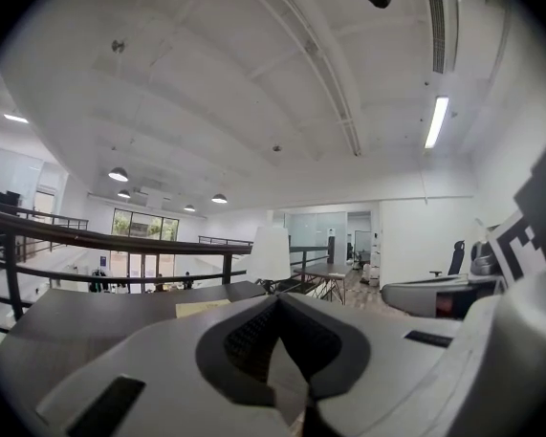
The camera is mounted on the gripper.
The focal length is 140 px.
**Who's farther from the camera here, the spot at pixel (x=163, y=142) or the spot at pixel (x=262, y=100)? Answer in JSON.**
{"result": "spot at pixel (x=163, y=142)"}

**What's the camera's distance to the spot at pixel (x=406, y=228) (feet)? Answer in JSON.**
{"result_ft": 8.3}

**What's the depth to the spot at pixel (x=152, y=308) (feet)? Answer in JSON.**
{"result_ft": 1.4}

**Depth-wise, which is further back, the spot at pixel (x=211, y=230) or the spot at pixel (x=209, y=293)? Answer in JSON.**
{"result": "spot at pixel (x=211, y=230)"}

